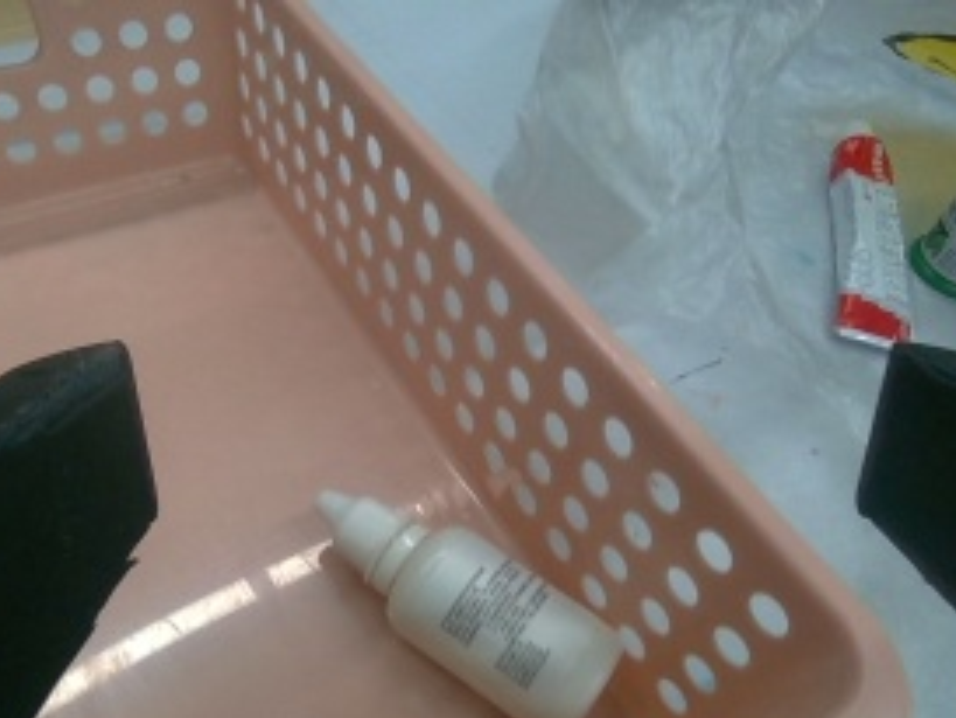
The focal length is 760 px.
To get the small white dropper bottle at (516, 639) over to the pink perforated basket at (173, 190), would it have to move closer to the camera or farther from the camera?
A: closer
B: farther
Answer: B: farther
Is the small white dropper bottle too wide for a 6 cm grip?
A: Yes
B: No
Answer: B: No
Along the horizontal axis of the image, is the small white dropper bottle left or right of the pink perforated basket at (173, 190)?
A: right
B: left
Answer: A: right
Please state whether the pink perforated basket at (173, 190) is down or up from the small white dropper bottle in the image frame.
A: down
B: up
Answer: B: up
